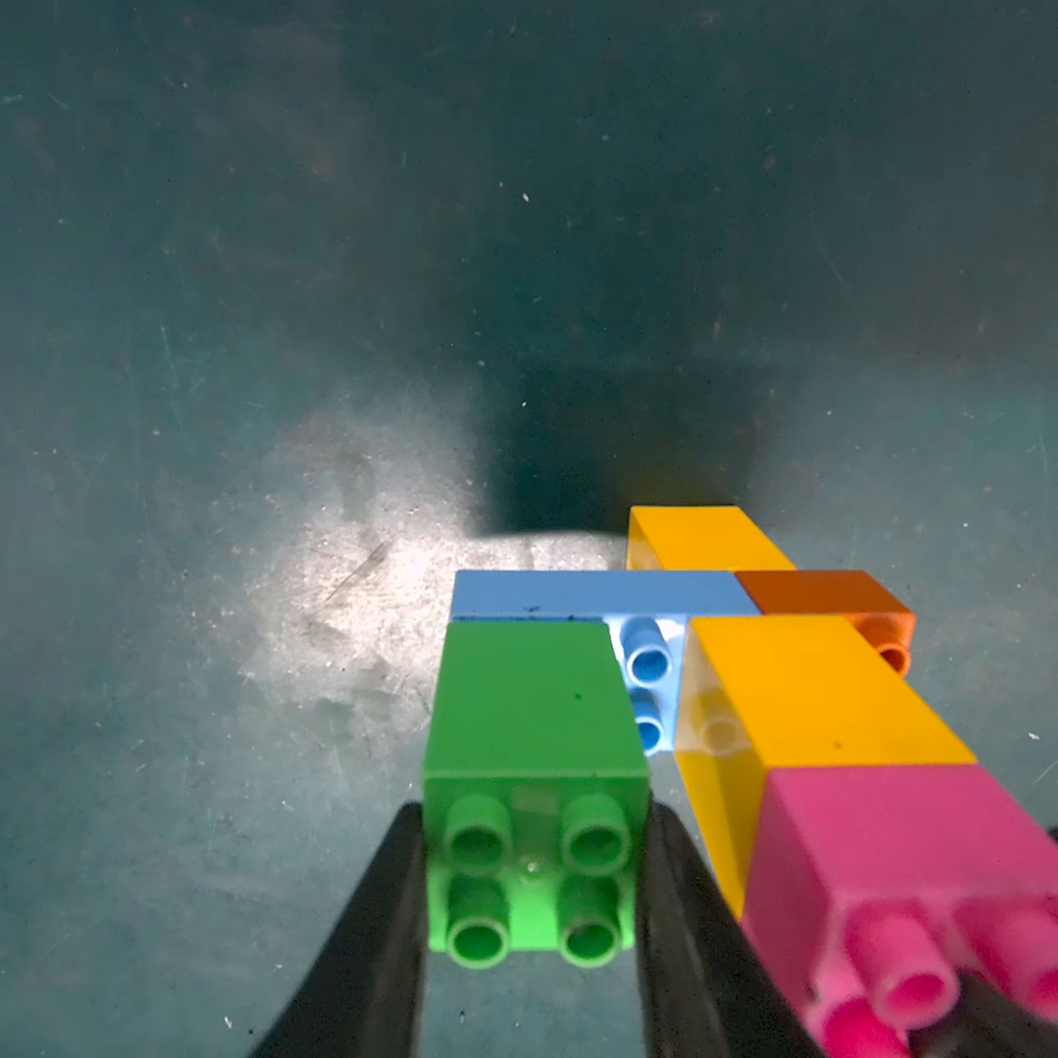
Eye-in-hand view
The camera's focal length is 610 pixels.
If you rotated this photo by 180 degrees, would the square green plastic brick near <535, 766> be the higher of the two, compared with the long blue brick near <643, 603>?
yes
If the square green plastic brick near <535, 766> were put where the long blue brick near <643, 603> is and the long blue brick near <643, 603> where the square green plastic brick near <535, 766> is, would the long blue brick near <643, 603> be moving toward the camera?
yes
